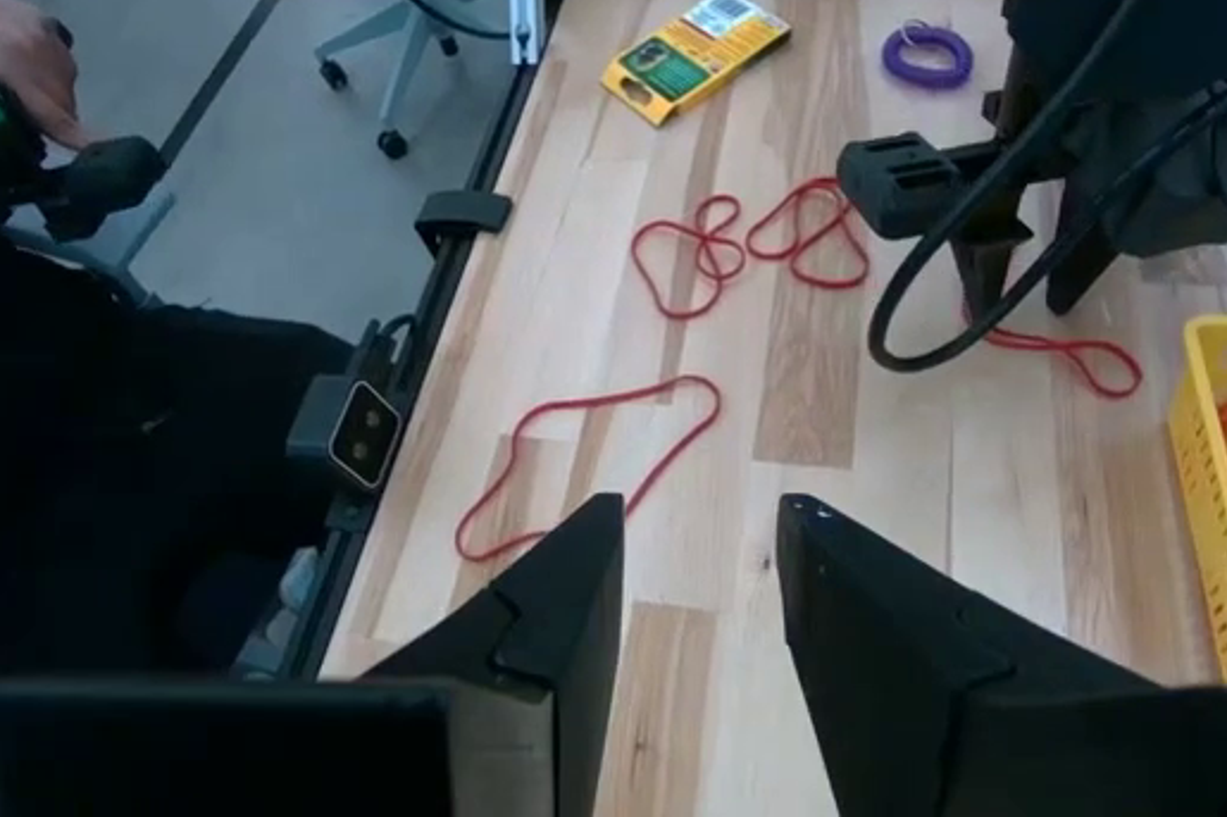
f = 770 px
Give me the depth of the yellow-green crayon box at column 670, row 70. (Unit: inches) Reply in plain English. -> The yellow-green crayon box at column 670, row 70 appears at a camera distance of 20 in.
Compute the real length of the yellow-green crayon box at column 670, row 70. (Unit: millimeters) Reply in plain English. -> The estimated length of the yellow-green crayon box at column 670, row 70 is 114 mm.
